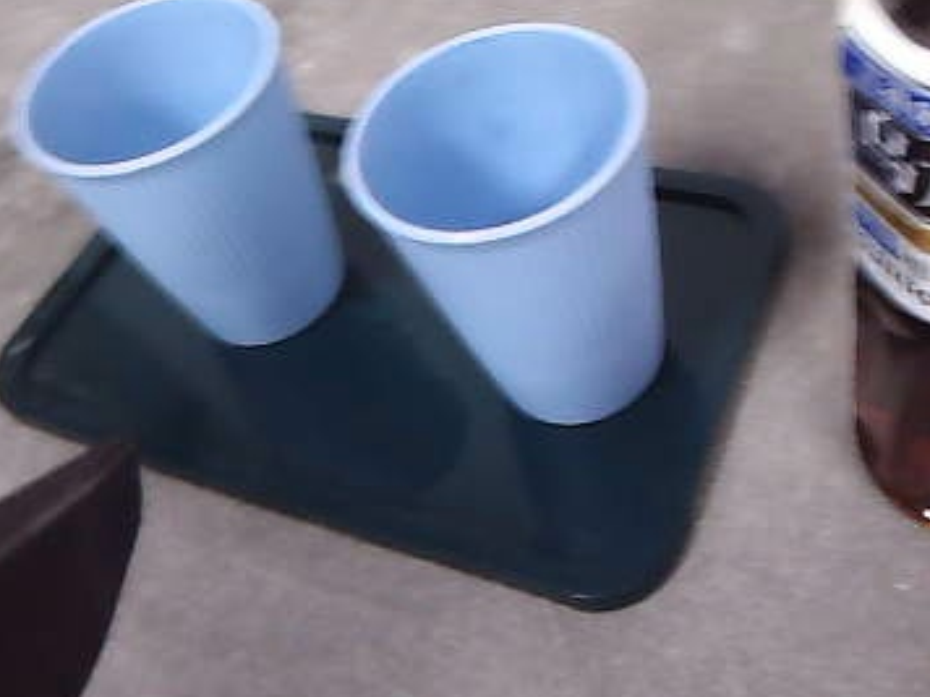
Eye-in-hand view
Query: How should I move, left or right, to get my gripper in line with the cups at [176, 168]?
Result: left
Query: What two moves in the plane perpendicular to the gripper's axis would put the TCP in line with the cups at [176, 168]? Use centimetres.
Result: 11 to the left, 5 down
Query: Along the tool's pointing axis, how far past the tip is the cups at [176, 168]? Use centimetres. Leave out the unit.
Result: 22
